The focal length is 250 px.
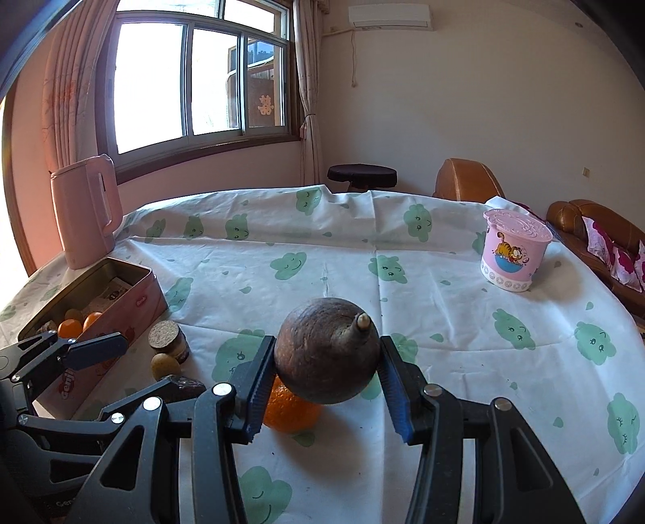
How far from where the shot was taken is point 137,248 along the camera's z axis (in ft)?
1.190

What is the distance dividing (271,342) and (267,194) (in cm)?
34.3

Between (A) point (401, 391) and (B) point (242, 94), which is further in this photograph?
(B) point (242, 94)

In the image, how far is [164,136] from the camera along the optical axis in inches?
41.40

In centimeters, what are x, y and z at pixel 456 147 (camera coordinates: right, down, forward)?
(121.1, -120.4, 182.2)

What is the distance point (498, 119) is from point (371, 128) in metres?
1.258

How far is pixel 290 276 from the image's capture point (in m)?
0.292

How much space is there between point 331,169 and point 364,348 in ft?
6.970

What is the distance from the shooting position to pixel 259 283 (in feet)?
0.921

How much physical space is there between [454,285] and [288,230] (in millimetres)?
246

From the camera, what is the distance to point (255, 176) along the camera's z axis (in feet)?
5.789

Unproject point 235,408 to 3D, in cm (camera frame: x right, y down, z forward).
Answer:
(-3.0, 4.3, 7.0)

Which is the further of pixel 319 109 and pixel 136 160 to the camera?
pixel 319 109

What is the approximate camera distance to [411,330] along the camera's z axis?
212 mm

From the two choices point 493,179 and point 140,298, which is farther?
point 493,179

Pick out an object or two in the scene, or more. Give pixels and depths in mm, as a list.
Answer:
- stem (358, 327): 85 mm

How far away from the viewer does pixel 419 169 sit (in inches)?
82.60

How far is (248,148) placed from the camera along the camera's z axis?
159.8cm
